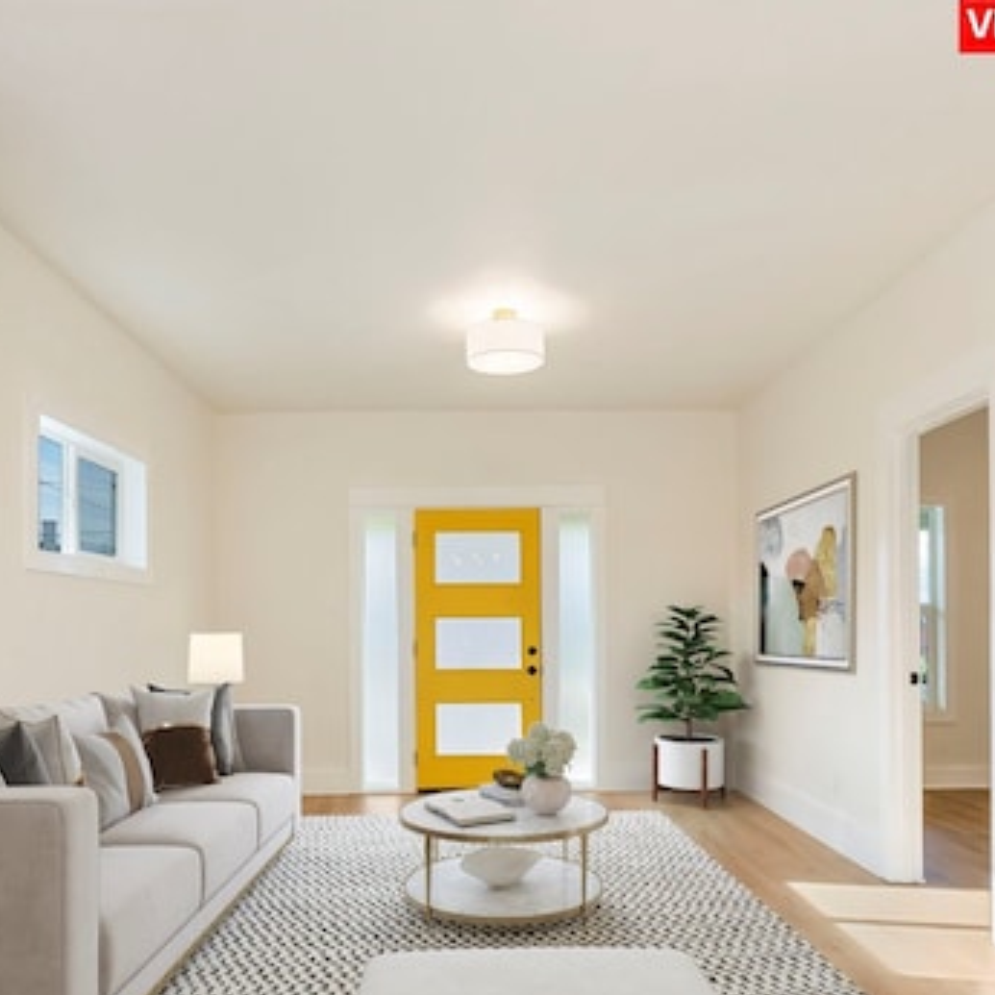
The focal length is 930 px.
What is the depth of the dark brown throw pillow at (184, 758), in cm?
397.9
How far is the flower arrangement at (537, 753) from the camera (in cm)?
364.6
